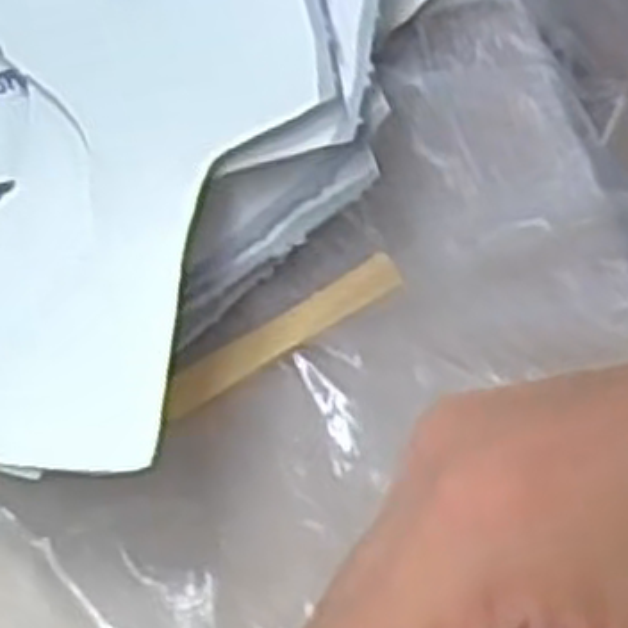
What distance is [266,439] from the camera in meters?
0.31

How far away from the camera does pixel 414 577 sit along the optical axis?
223 millimetres

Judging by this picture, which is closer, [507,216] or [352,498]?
[352,498]

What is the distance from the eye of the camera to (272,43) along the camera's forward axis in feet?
1.16

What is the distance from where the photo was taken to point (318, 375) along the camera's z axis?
324 mm

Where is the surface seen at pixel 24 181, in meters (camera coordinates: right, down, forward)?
(-0.068, -0.031, 0.320)

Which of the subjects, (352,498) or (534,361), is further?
(534,361)

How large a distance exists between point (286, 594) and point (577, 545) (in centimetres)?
8.5

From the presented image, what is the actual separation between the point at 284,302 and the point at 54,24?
0.10 metres

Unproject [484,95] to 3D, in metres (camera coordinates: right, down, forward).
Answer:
(0.048, -0.062, 0.393)

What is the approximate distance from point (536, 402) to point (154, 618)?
0.308ft

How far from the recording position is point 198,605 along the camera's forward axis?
0.28 metres

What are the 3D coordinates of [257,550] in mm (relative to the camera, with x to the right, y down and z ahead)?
(-12, 50, 293)

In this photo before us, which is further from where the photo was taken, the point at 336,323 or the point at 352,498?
the point at 336,323

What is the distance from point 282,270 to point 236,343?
0.03m

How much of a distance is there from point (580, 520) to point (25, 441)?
118mm

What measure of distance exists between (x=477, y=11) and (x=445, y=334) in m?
0.13

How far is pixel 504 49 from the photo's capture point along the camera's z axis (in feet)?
1.34

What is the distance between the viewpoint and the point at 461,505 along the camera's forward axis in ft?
0.74

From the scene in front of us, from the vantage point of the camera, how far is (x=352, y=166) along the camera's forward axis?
347mm

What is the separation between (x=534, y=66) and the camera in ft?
1.33
